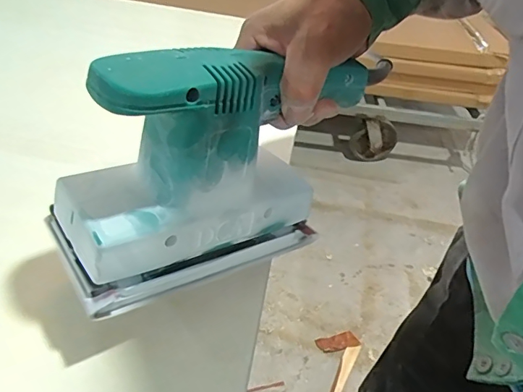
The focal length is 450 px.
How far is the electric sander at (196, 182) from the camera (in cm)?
31.6
